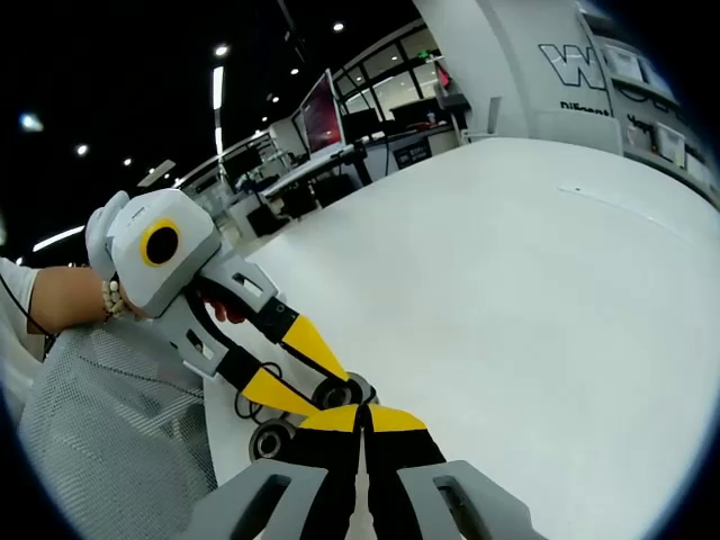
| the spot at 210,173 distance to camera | 140.9 inches. |
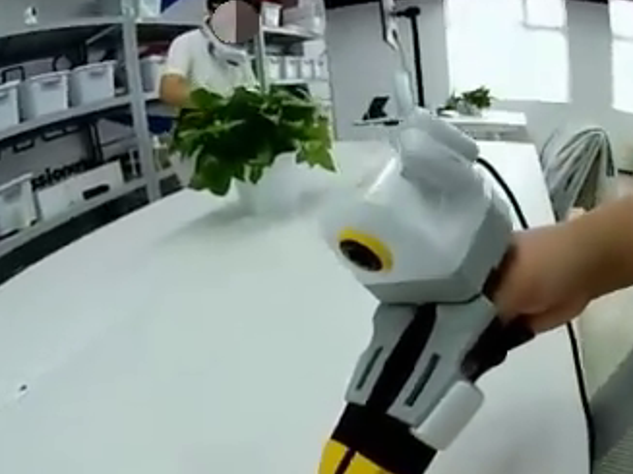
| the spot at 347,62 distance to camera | 208.7 inches. |
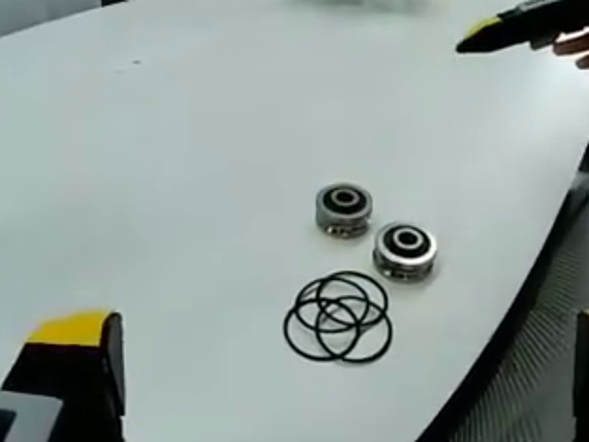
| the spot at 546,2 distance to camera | 9.5 inches. |
